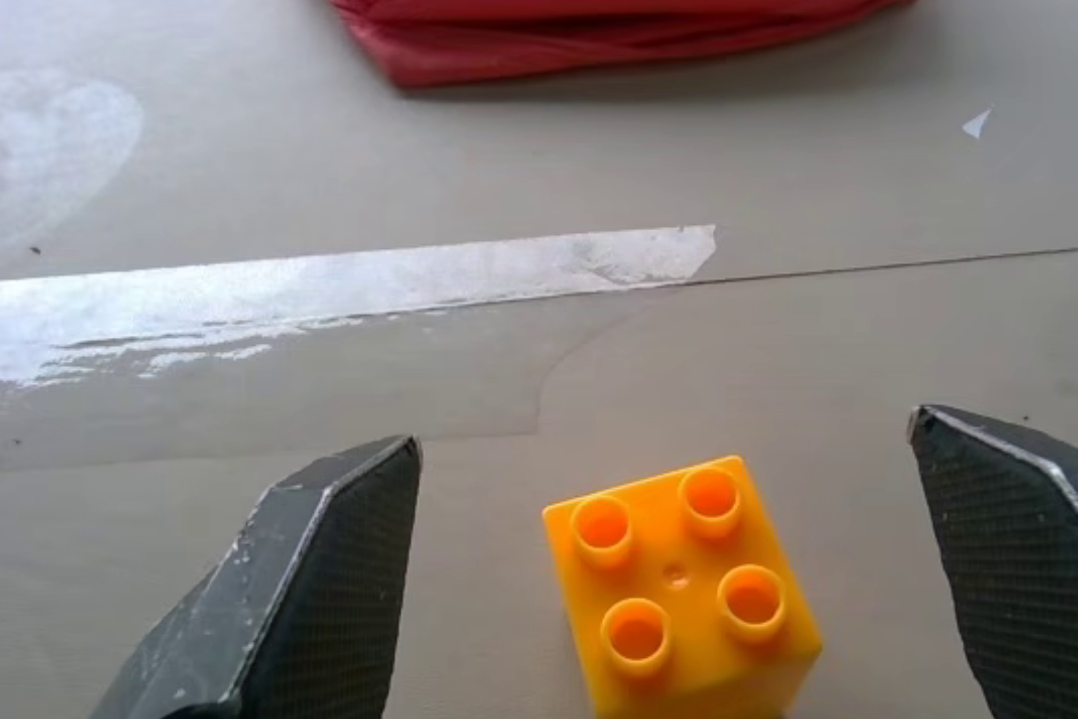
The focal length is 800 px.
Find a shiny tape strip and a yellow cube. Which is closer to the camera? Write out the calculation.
Shiny tape strip: at (315, 289), depth ≈ 18.7 cm
Yellow cube: at (680, 601), depth ≈ 10.3 cm
Depths: 10.3 < 18.7
Closer: yellow cube
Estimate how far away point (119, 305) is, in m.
0.188
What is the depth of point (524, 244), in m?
0.191
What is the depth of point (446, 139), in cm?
21.5
